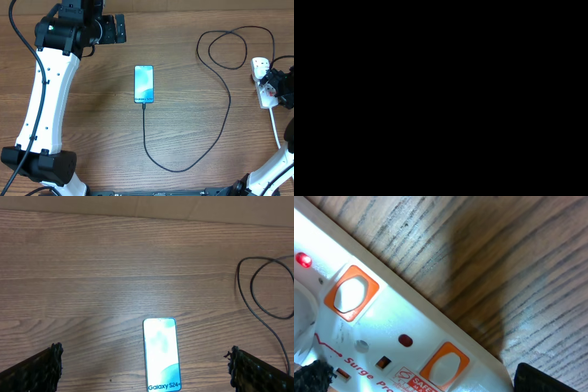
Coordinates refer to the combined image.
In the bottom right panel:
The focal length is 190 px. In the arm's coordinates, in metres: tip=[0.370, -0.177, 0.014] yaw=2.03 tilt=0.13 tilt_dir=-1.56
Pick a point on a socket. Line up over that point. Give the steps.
Socket: at (411, 343)
Where the gripper would land: (421, 372)
Gap right in the picture ≈ -0.004 m
Gap up in the picture ≈ 0.017 m
Picture right, in the arm's axes = (cos(yaw), sin(yaw)) = (cos(2.03), sin(2.03)) = (-0.443, 0.896)
Picture up, in the arm's axes = (-sin(yaw), cos(yaw)) = (-0.896, -0.443)
Move = gap right × picture right + gap up × picture up = -0.004 × (-0.443, 0.896) + 0.017 × (-0.896, -0.443) = (-0.013, -0.011) m
Target = tip + move = (0.370, -0.177) + (-0.013, -0.011) = (0.357, -0.188) m
Distance to move = √((-0.013)² + (-0.011)²) = 0.017 m
Already lined up (within 0.02 m)? 0.017 < 0.02, so yes
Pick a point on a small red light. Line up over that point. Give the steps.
Small red light: at (304, 258)
Where the gripper would land: (421, 372)
Gap right in the picture ≈ -0.048 m
Gap up in the picture ≈ 0.055 m
Picture right, in the arm's axes = (cos(yaw), sin(yaw)) = (cos(2.03), sin(2.03)) = (-0.443, 0.896)
Picture up, in the arm's axes = (-sin(yaw), cos(yaw)) = (-0.896, -0.443)
Move = gap right × picture right + gap up × picture up = -0.048 × (-0.443, 0.896) + 0.055 × (-0.896, -0.443) = (-0.028, -0.067) m
Target = tip + move = (0.370, -0.177) + (-0.028, -0.067) = (0.342, -0.244) m
Distance to move = √((-0.028)² + (-0.067)²) = 0.073 m
Already lined up (within 0.02 m)? 0.073 ≥ 0.02, so no
